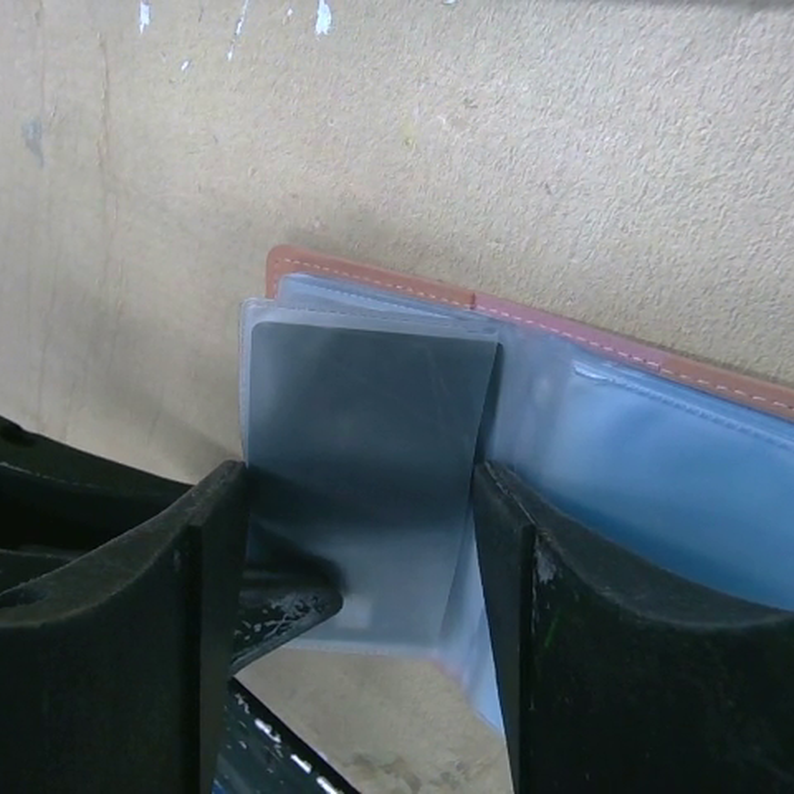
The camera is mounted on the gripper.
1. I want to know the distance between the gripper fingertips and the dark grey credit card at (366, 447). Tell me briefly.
Distance is 0.008m.
